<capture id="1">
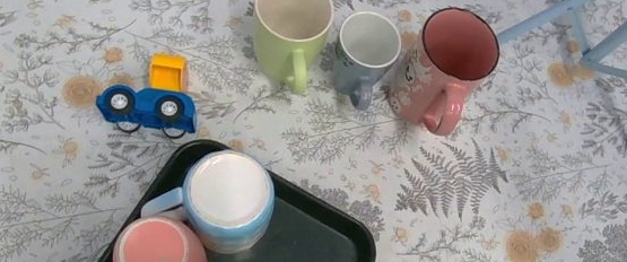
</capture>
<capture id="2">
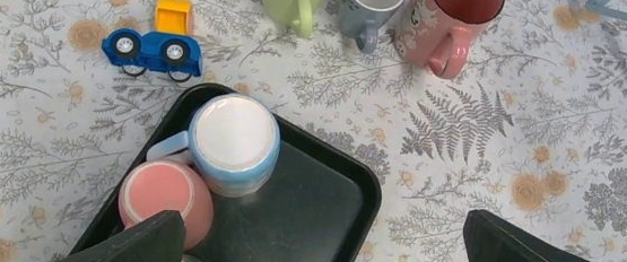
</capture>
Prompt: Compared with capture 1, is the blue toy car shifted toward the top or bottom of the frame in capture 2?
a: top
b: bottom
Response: a

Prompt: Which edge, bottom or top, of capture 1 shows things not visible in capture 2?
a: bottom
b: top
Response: b

